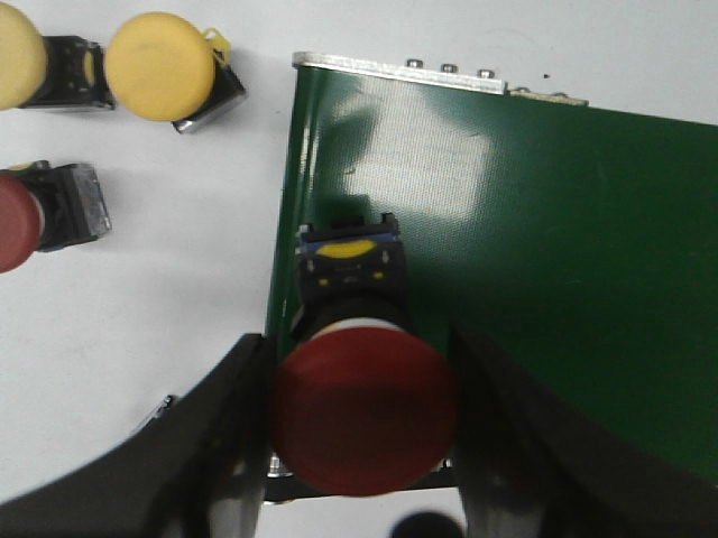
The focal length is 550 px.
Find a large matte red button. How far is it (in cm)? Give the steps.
Location: (365, 409)
Endpoints: (272, 411), (457, 411)
Size in the image = 457 − 272 = 185 px
Physical size ≈ 3.7 cm
Depth = focal length × physical size ÷ size in the image = 550 × 3.7 ÷ 185 = 11.0 cm
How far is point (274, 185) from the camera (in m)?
0.277
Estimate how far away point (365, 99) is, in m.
0.206
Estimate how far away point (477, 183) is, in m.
0.214
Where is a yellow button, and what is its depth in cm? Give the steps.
Location: (158, 58)
Endpoints: (106, 66), (213, 66)
Size in the image = 213 − 106 = 107 px
Physical size ≈ 3.8 cm
Depth = focal length × physical size ÷ size in the image = 550 × 3.8 ÷ 107 = 19.5 cm
